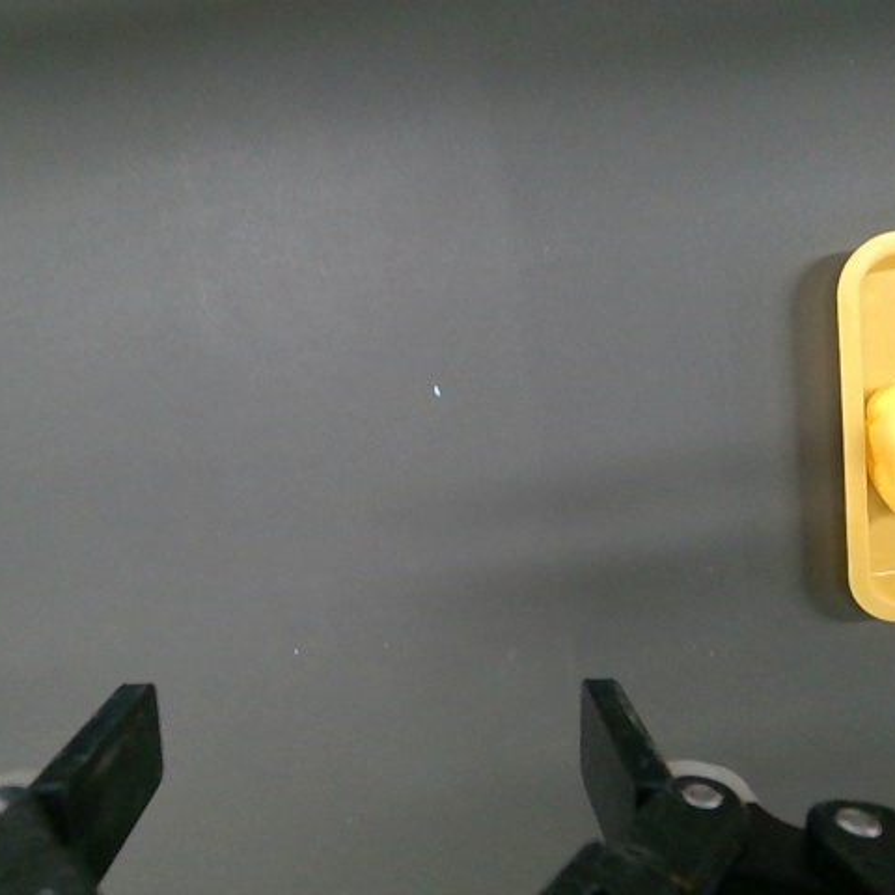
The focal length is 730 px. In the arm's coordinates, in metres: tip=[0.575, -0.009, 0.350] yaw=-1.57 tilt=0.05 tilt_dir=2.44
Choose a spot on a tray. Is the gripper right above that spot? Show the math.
Tray: pixel (853, 448)
Going straight down, the gripper lands at: (419, 479)
Error right in the picture ≈ 0.292 m
Error up in the picture ≈ 0.021 m
Picture right, in the arm's axes = (cos(yaw), sin(yaw)) = (cos(-1.57), sin(-1.57)) = (0.001, -1.000)
Picture up, in the arm's axes = (-sin(yaw), cos(yaw)) = (1.000, 0.001)
Move = error right · picture right + error up · picture up = 0.292 · (0.001, -1.000) + 0.021 · (1.000, 0.001) = (0.021, -0.292) m
New position = tip + move = (0.575, -0.009) + (0.021, -0.292) = (0.596, -0.301) m
Distance to move = √(0.021² + (-0.292)²) = 0.293 m
Lined up (within 0.02 m)? 0.293 ≥ 0.02, so no
